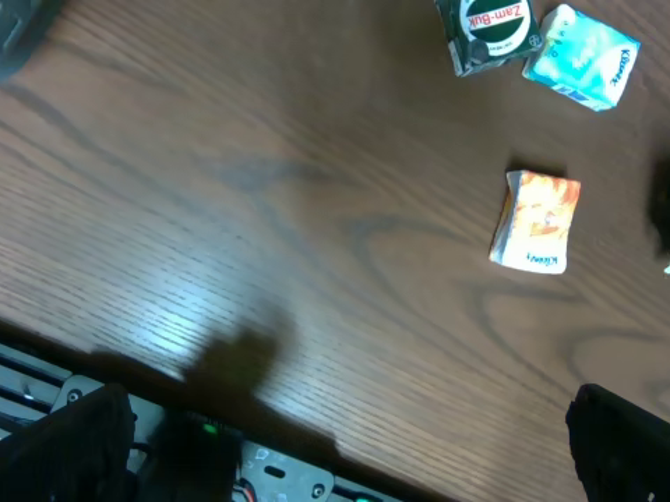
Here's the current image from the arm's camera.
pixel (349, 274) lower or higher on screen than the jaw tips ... Higher.
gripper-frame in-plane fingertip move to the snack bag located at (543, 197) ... 14.7 centimeters right; 3.9 centimeters down.
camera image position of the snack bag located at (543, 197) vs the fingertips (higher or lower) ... Higher.
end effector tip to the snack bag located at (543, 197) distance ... 29.2 centimeters.
